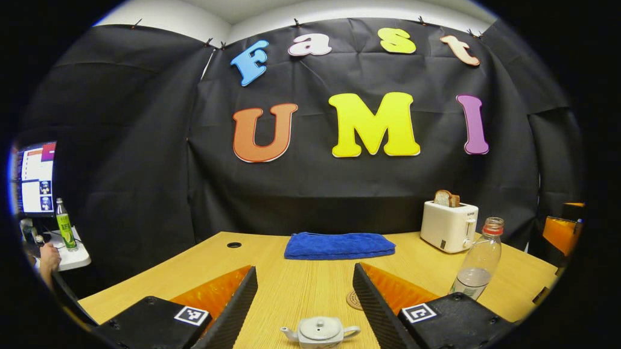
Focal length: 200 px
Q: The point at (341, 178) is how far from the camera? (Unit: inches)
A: The camera is 26.6 in from the point at (341, 178).
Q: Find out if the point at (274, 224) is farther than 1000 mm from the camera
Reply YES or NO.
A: NO
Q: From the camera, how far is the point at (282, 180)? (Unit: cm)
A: I'd say 71.5 cm.
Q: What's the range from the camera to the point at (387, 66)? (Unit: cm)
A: The point at (387, 66) sits about 68.1 cm away.
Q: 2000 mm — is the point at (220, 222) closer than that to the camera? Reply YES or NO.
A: YES
